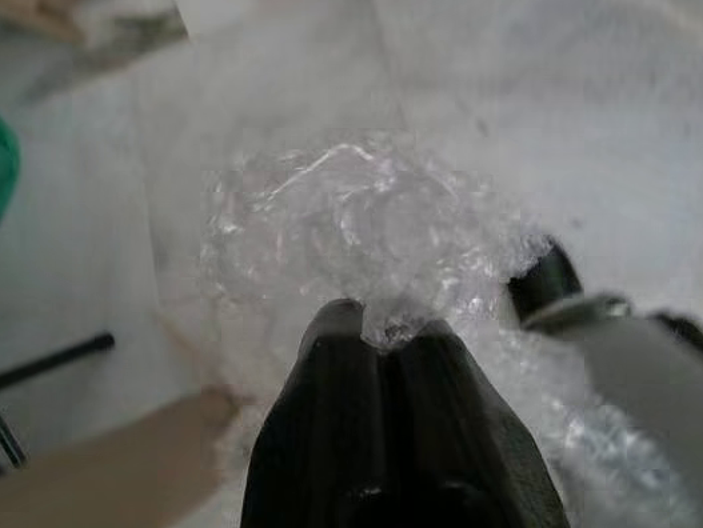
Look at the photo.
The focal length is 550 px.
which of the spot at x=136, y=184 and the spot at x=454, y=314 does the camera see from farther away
spot at x=136, y=184
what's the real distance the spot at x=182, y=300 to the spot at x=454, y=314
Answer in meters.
0.738
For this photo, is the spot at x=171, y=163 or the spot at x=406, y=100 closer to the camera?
spot at x=406, y=100
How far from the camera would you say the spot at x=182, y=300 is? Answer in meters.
0.789
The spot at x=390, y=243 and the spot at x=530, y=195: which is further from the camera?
spot at x=530, y=195
